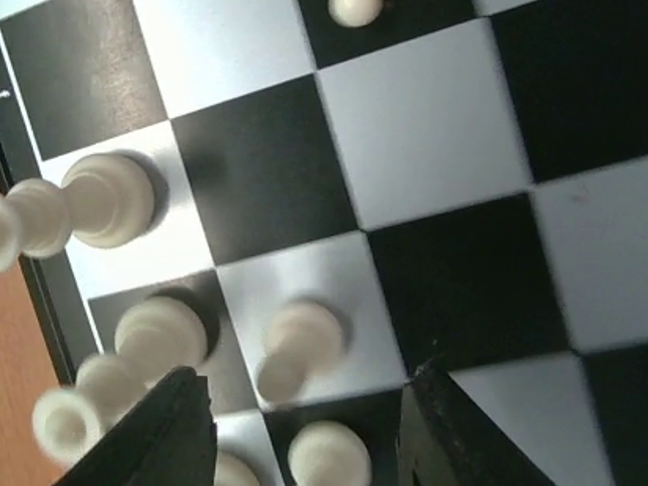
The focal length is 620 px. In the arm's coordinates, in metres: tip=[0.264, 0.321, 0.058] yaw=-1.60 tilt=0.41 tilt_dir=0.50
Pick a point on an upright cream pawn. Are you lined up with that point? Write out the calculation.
Upright cream pawn: at (329, 455)
Spot straight below the gripper: (329, 349)
Error right in the image ≈ 0.000 m
Error up in the image ≈ -0.022 m
Image right, in the arm's axes = (cos(yaw), sin(yaw)) = (cos(-1.60), sin(-1.60)) = (-0.029, -1.000)
Image up, in the arm's axes = (-sin(yaw), cos(yaw)) = (1.000, -0.029)
Move = error right × image right + error up × image up = 0.000 × (-0.029, -1.000) + (-0.022) × (1.000, -0.029) = (-0.022, 0.001) m
Goal = tip + move = (0.264, 0.321) + (-0.022, 0.001) = (0.242, 0.322) m
Distance to move = √((-0.022)² + 0.001²) = 0.022 m
Lined up (within 0.02 m)? 0.022 ≥ 0.02, so no
